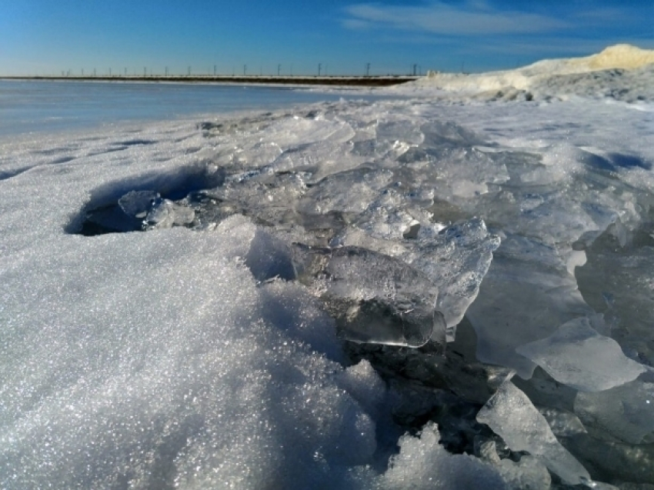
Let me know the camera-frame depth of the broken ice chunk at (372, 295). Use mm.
803

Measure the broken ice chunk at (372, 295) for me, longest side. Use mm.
200

